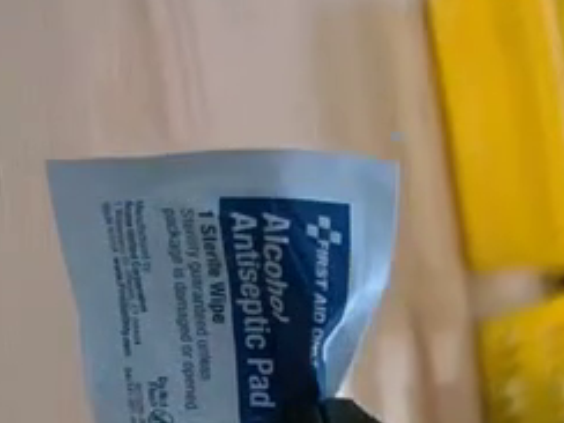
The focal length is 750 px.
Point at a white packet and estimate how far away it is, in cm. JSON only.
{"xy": [225, 241], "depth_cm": 10.4}
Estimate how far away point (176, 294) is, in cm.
10.8
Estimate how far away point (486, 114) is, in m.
0.312
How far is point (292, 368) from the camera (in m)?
0.106
